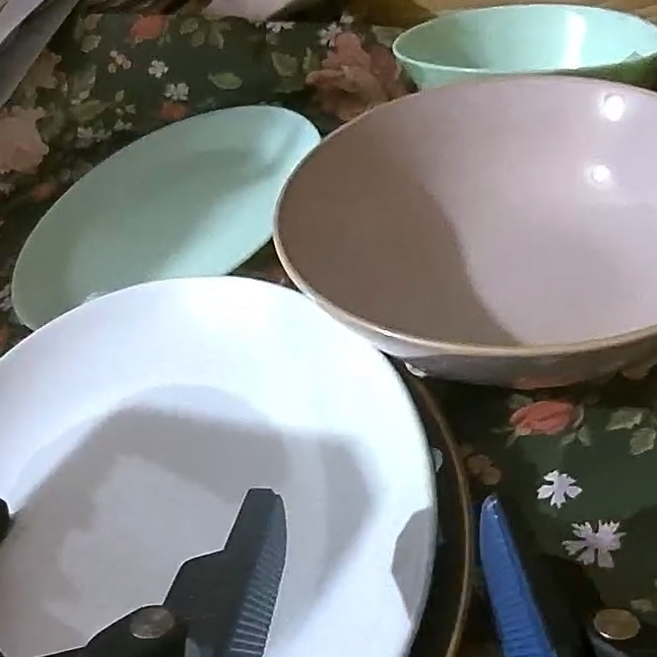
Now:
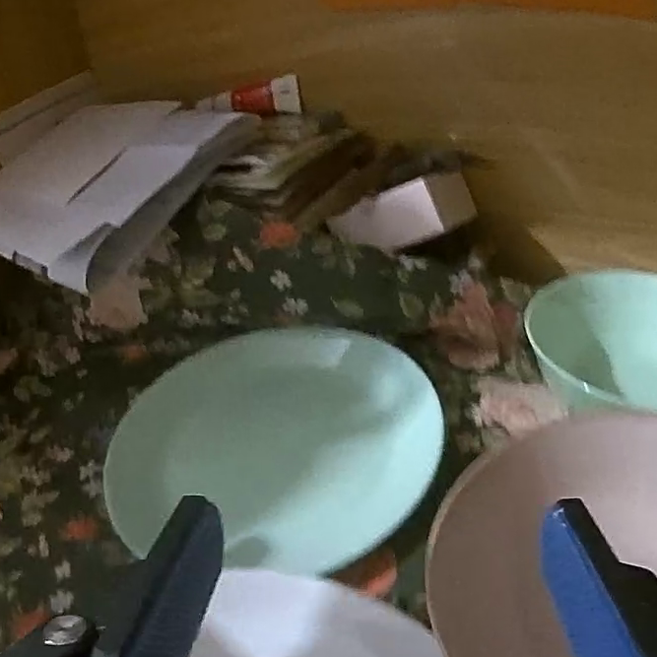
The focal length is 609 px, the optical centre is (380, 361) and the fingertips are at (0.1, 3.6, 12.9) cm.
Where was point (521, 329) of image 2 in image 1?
[395, 60]
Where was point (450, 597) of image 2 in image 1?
[310, 245]
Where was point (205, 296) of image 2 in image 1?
[93, 107]
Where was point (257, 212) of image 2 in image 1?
[127, 14]
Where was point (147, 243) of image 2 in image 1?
[30, 67]
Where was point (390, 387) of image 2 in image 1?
[275, 138]
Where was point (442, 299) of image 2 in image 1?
[315, 53]
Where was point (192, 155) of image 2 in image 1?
out of view
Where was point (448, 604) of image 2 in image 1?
[308, 252]
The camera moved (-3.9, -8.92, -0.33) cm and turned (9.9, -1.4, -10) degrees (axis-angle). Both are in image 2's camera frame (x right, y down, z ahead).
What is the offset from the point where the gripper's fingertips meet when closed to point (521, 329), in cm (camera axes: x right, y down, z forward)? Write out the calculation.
Match in image 1: (395, 60)
Lens distortion: too large to triangulate
Depth ~ 36.5 cm
Right of the camera ~ 8.6 cm
Down from the camera ~ -2.0 cm
Offset = (right, down, depth) - fingertips = (8.6, -2.0, 36.5) - (0.1, 3.6, 12.9) = (8.5, -5.6, 23.6) cm
Is that point where the fingertips would close? no
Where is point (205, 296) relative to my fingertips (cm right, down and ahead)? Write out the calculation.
Match in image 1: (93, 107)
Lens distortion: too large to triangulate
Depth ~ 35.8 cm
Right of the camera ~ -10.6 cm
Down from the camera ~ -3.9 cm
Offset = (right, down, depth) - fingertips = (-10.6, -3.9, 35.8) - (0.1, 3.6, 12.9) = (-10.7, -7.5, 22.9) cm
Is that point where the fingertips would close? no
